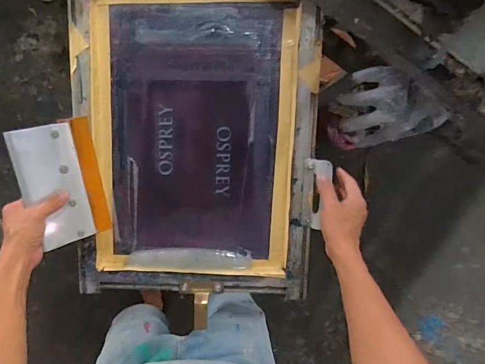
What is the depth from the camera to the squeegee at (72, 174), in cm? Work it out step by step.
Edge pixels: (42, 125), (70, 243)
Physical size across the line of sight ≈ 19.8 cm
Apparent size = √((70 − 42)² + (243 − 125)²) = 121 px
Focal length ≈ 370 px
Distance from the camera = focal length × physical size / apparent size = 370 × 19.8 / 121 = 60.5 cm
